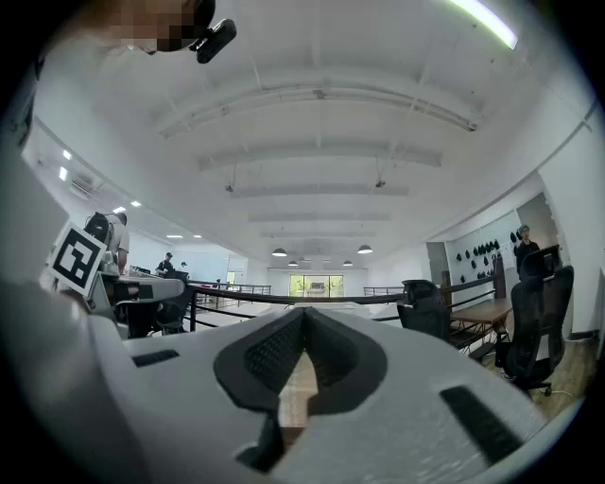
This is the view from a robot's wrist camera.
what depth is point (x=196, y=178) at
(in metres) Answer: 3.064 metres
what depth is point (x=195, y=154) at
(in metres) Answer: 2.460 metres
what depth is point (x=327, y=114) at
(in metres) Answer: 1.904 metres
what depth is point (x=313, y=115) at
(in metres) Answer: 1.943 metres
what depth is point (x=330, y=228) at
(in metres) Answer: 5.882 metres
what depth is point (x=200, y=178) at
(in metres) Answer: 3.155 metres
